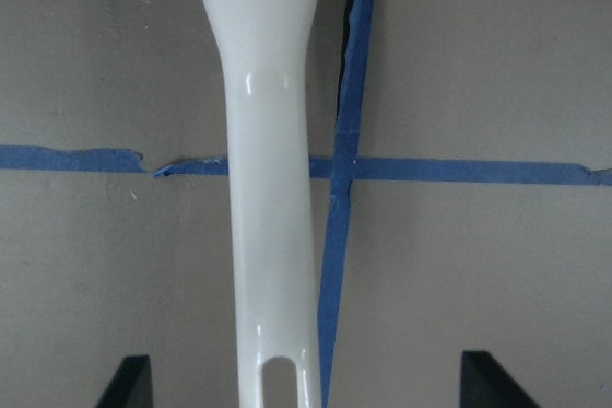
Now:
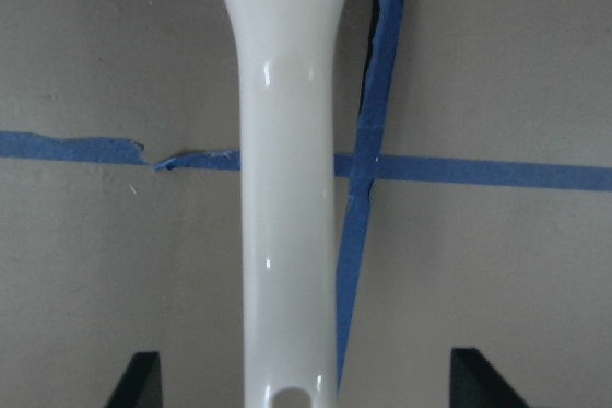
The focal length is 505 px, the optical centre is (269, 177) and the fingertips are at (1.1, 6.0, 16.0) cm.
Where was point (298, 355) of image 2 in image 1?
[284, 328]
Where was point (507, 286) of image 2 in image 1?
[481, 275]
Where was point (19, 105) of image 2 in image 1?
[29, 122]
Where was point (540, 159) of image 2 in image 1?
[502, 157]
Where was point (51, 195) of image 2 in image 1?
[60, 203]
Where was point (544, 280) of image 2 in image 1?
[515, 269]
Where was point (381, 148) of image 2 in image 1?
[358, 151]
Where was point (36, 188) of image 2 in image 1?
[46, 197]
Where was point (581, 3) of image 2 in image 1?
[529, 16]
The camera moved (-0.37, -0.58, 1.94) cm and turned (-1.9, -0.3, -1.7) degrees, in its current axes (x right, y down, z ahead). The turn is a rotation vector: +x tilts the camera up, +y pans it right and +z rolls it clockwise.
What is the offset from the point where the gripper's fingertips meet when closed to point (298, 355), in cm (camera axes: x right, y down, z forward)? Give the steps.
In image 1: (284, 328)
Lens distortion: small
With the camera's turn undone = (284, 328) rotated by (1.9, 0.3, 1.7) degrees = (282, 310)
Shift in y = 310 - 355 = -45 px
Pixels from centre = 310 - 177 = 133 px
Depth = (focal length × move down - pixels from centre × move ahead) / shift = (505 × (-0.58) - 133 × 1.94) / (-45) = (-292.9 - 258.02) / (-45) = -550.92 / (-45) = 12.2 cm
Right of the camera = (x - centre x) × depth / focal length = (298 - 269) × 12.2 / 505 = 0.7 cm
Down from the camera = (y - centre y) × depth / focal length = (355 - 177) × 12.2 / 505 = 4.3 cm
Offset = (right, down, depth) - fingertips = (0.7, 4.3, 12.2) - (1.1, 6.0, 16.0) = (-0.4, -1.7, -3.8) cm
Would the fingertips close on that exact spot? no
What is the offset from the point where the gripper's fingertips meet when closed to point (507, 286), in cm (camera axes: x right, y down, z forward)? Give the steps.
In image 1: (481, 275)
Lens distortion: small
With the camera's turn undone = (481, 275) rotated by (1.9, 0.3, 1.7) degrees = (480, 264)
Shift in x = 480 - 507 = -27 px
Pixels from centre = 480 - 269 = 211 px
Depth = (focal length × move right - pixels from centre × move ahead) / shift = (505 × (-0.37) - 211 × 1.94) / (-27) = (-186.85 - 409.34) / (-27) = -596.19 / (-27) = 22.1 cm
Right of the camera = (x - centre x) × depth / focal length = (507 - 269) × 22.1 / 505 = 10.4 cm
Down from the camera = (y - centre y) × depth / focal length = (286 - 177) × 22.1 / 505 = 4.8 cm
Offset = (right, down, depth) - fingertips = (10.4, 4.8, 22.1) - (1.1, 6.0, 16.0) = (9.3, -1.2, 6.1) cm
Would the fingertips close on that exact spot? no
